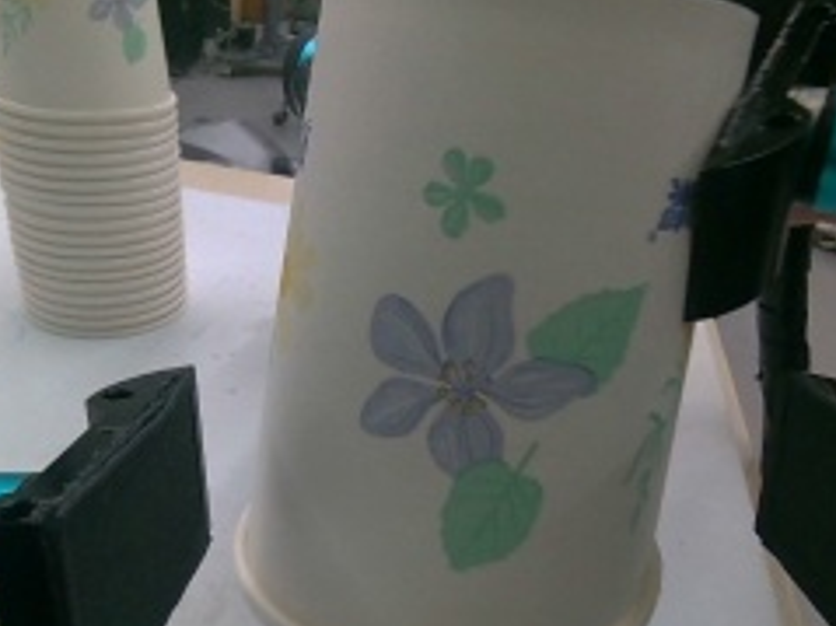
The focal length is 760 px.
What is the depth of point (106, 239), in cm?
30.9
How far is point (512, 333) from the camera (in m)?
0.09
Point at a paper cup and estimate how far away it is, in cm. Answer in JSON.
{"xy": [449, 550], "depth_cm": 10.0}
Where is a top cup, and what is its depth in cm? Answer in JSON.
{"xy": [78, 61], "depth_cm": 27.6}
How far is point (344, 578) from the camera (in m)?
0.10
